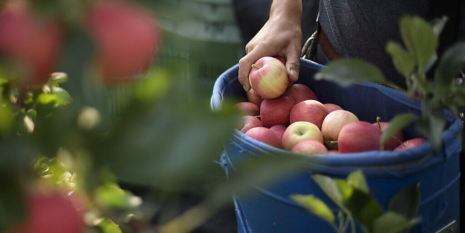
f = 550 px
Prompt: So how far is the surface at [310, 48] from the red apple at [300, 134]?
A) 41.8 cm B) 26.2 cm
Response: B

Prompt: Estimate the camera's range to the green leaf at [351, 72].
A) 67.1 cm B) 41.8 cm C) 107.5 cm
Response: A

Prompt: Determine whether the surface at [310, 48] or the apple at [358, 137] is closer to the camera.
A) the surface at [310, 48] B) the apple at [358, 137]
Response: B

Prompt: Of the surface at [79, 47] and the surface at [275, 39], which is a longer way from the camera?
A) the surface at [79, 47] B) the surface at [275, 39]
Response: B

Prompt: What is the distance between the camera and the red apple at [300, 134]?
A) 199.0 cm B) 100.3 cm C) 50.5 cm D) 395.0 cm
Response: B

Prompt: please estimate depth for the surface at [399, 4]
A) 194.2 cm B) 776.3 cm C) 97.1 cm D) 388.2 cm
Response: C

